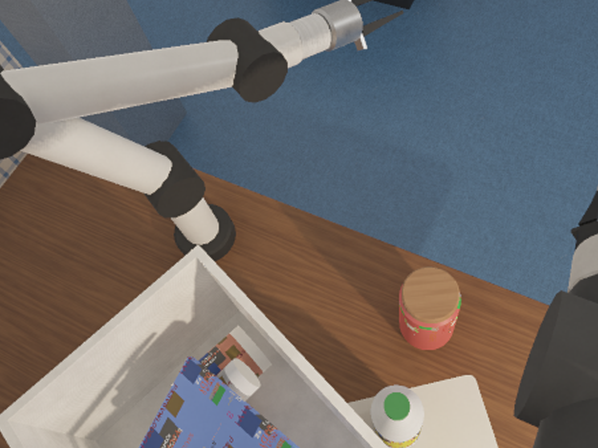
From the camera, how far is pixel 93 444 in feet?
2.785

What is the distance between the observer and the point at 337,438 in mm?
817

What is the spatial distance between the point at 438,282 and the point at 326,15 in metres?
0.382

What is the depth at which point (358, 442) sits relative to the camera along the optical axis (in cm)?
81.0

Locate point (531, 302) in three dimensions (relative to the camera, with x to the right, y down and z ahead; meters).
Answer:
(0.345, 0.117, 0.858)

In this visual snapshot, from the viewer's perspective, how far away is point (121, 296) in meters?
0.969

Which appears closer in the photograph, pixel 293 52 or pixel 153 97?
pixel 153 97

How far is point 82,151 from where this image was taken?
65.1 centimetres

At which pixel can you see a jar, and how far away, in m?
(428,308), 0.733 m

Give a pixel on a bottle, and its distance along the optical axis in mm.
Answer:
(397, 416), 661 mm

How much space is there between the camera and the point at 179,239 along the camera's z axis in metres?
0.958

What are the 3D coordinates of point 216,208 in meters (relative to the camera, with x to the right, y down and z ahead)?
(-0.136, -0.026, 0.973)

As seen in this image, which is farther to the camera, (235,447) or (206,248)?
(206,248)

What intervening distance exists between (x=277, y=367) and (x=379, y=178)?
1.051 meters

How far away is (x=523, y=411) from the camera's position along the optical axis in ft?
1.206

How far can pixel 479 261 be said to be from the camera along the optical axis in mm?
1651

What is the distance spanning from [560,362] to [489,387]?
503 millimetres

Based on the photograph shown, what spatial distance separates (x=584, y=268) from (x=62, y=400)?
615mm
